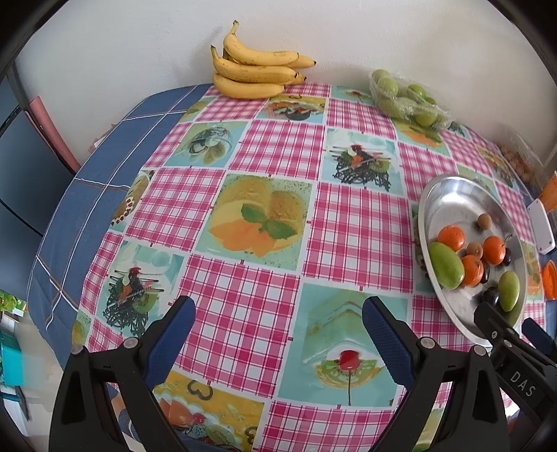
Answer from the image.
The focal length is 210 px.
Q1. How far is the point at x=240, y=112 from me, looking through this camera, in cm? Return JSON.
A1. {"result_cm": 35.0}

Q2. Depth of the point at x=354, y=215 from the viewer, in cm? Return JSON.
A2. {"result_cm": 23.6}

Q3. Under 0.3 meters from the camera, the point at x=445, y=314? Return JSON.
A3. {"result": true}

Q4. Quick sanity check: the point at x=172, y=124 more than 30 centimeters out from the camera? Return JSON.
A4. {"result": true}

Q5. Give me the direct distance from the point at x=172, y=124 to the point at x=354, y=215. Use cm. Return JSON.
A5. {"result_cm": 39.8}

